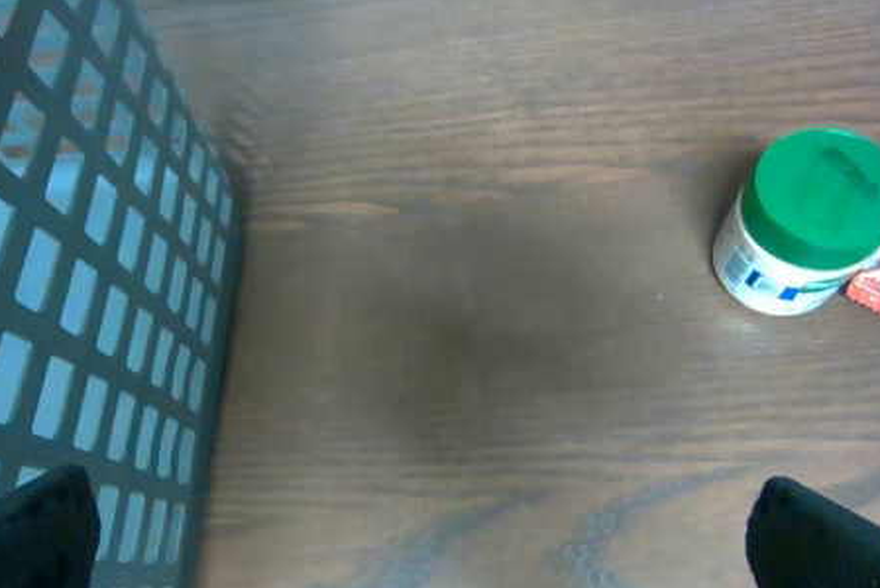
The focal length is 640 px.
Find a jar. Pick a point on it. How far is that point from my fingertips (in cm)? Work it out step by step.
Where the fingertips would meet: pixel (429, 512), depth ~ 9.5 cm
Jar: pixel (816, 215), depth ~ 28.6 cm
Forward = object depth - fingertip depth = 28.6 - 9.5 = 19.1 cm
Right of the fingertips ~ 17.3 cm
Down from the fingertips ~ -6.6 cm
Total distance = sqrt(forward**2 + right**2 + down**2) = sqrt(19.1**2 + 17.3**2 + (-6.6)**2) = 26.6 cm
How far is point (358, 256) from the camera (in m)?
0.406
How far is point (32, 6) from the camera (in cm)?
20.8
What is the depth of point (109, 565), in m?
0.083
